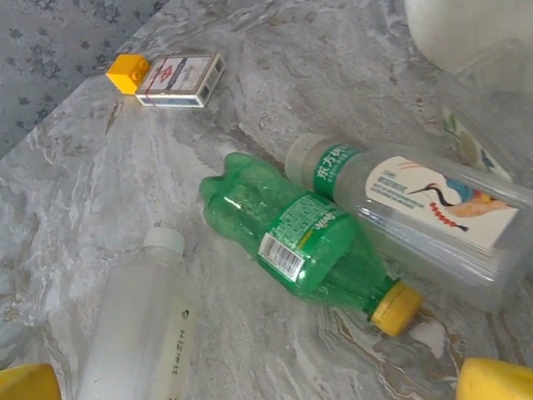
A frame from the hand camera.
A lid slides in horizontally and hides the green bottle located at x=317, y=251 only after hiding the white-capped bottle located at x=462, y=230. From which side of the image does it enter: left or right?
right
To stack the green bottle located at x=317, y=251 on top of the white-capped bottle located at x=462, y=230, which way across the picture must the green bottle located at x=317, y=251 be moved, left or right?
right
